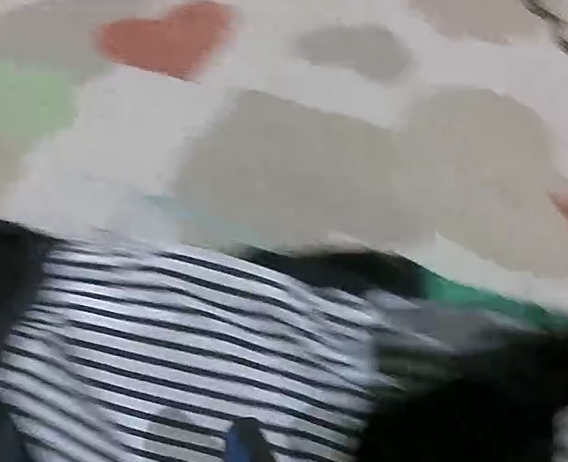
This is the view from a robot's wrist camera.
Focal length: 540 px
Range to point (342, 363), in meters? 0.171
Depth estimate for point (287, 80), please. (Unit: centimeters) 29.3
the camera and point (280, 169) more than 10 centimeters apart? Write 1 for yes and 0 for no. 1
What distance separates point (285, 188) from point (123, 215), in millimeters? 74
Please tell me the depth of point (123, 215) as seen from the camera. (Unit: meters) 0.236
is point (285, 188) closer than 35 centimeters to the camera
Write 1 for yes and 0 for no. 1
